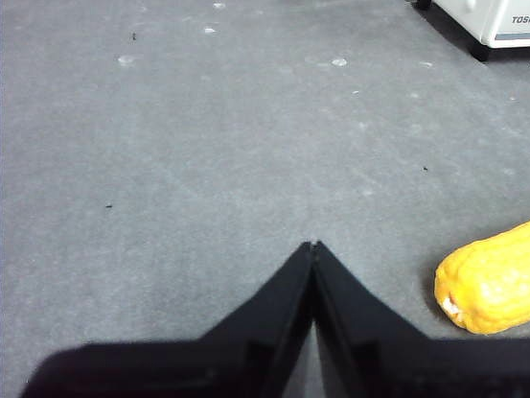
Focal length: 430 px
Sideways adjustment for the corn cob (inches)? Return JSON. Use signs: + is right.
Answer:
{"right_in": 3.4}
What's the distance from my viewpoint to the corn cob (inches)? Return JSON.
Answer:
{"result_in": 8.1}
